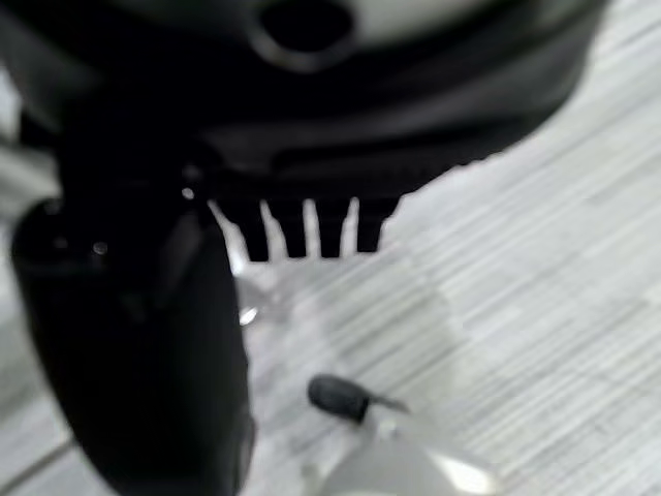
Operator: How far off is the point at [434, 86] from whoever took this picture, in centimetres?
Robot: The camera is 4.9 cm from the point at [434, 86].
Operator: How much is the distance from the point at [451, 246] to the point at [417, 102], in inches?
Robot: About 25.7 in apart.
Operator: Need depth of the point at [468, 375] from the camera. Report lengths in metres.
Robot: Approximately 0.614 m.
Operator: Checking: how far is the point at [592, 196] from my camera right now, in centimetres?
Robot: Close to 64.8 cm.
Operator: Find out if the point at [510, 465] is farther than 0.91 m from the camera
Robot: Nope.
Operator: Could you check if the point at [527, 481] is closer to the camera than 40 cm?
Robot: Nope.
